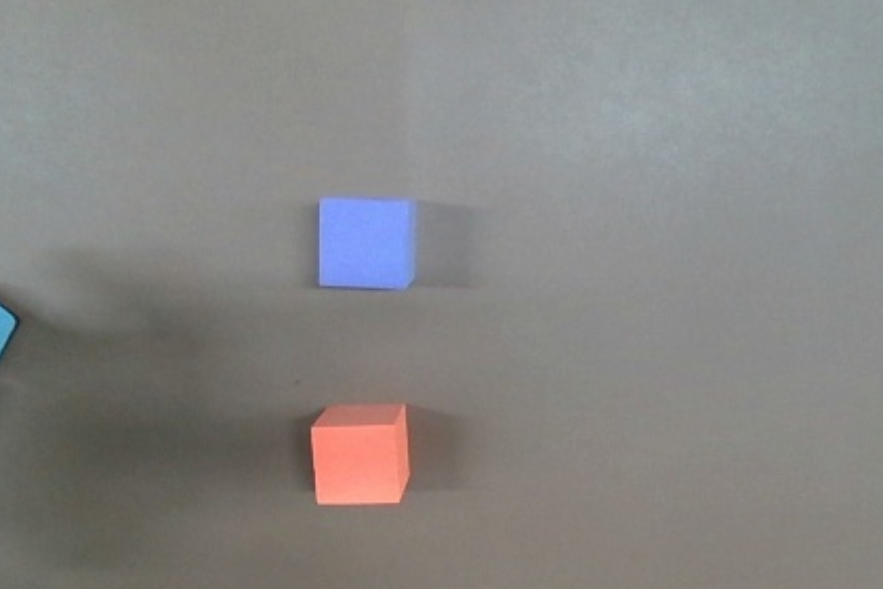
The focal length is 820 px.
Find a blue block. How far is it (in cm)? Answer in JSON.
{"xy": [366, 234], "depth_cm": 55.4}
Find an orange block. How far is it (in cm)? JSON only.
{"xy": [362, 451], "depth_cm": 59.3}
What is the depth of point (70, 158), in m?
0.616
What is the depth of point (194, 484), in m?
0.673
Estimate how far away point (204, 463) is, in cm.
66.8
